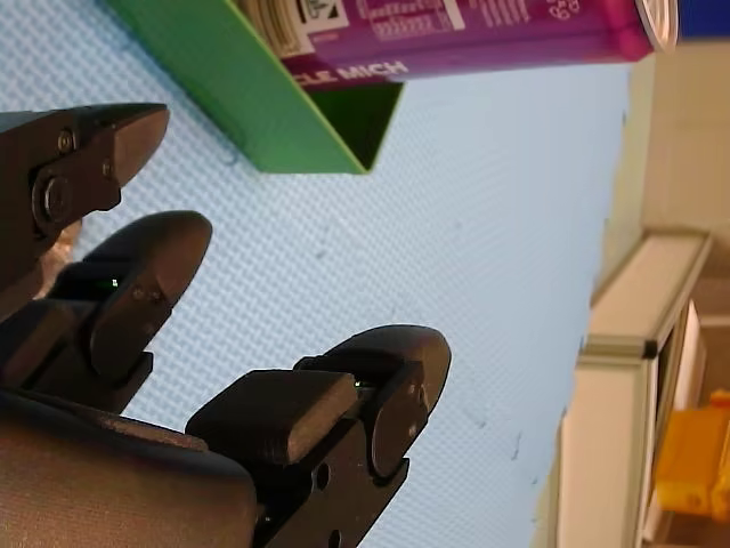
**Question:** How far is the spot at [634, 420] from the spot at [653, 413] (metres)?
**Answer:** 0.029 meters.

**Question:** Say which is nearer to the lens: the spot at [581, 38] or the spot at [379, 37].
**Answer:** The spot at [581, 38].

**Question:** Which lies at the greater depth: the spot at [246, 275] or the spot at [656, 131]?
**Answer:** The spot at [656, 131].

**Question:** Find the distance between the spot at [634, 420] and the camera. I need it in metres.
**Answer:** 1.056 meters.

**Question:** Would the spot at [240, 177] be farther from the viewpoint than the spot at [653, 413]?
**Answer:** No.

**Question:** I'd like to know the distance between the spot at [581, 38] and the spot at [656, 131]. I need it in metres.
**Answer:** 1.335 meters.

